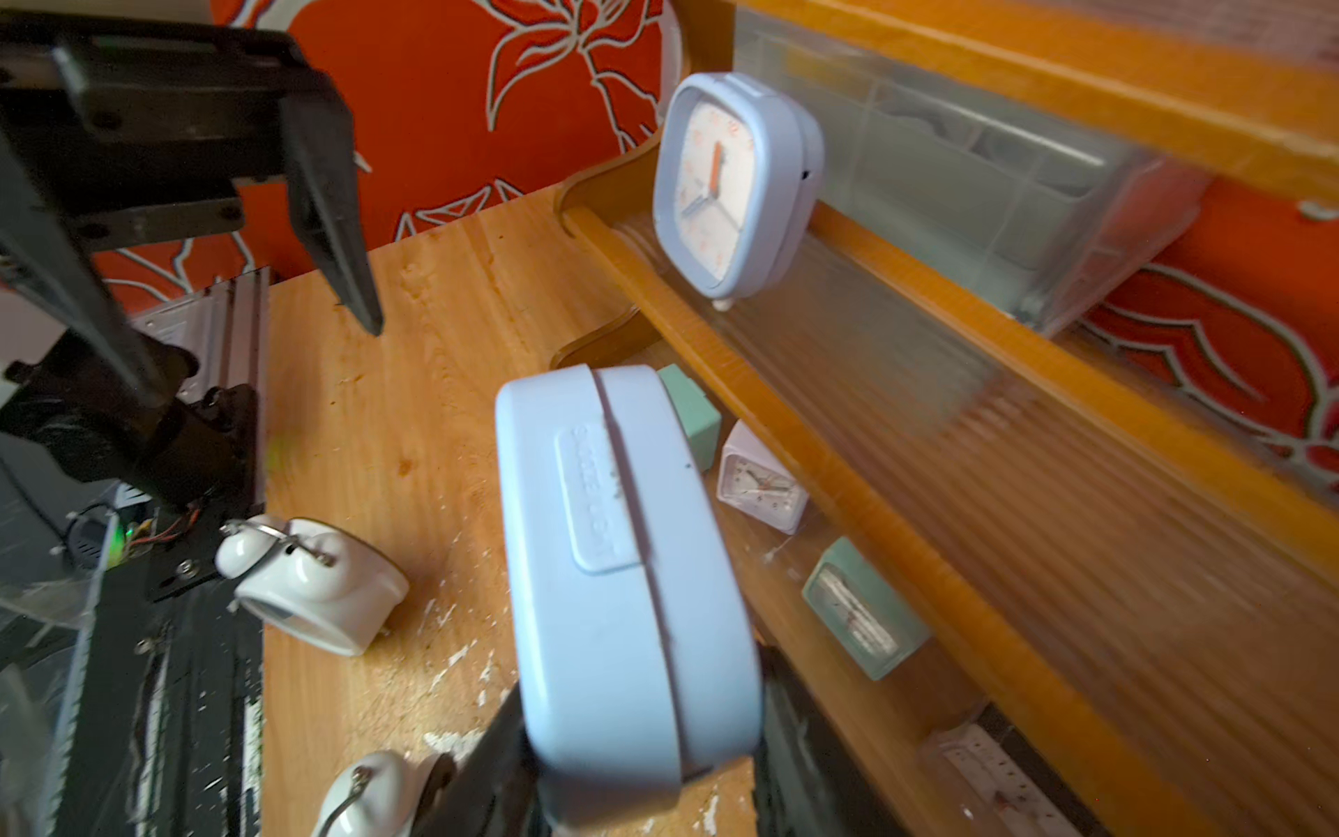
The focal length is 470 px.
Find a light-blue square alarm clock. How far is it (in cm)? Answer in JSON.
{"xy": [623, 580], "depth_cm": 7.7}
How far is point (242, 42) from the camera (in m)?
0.16
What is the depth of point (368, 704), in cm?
30.7
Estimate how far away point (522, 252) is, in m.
0.58
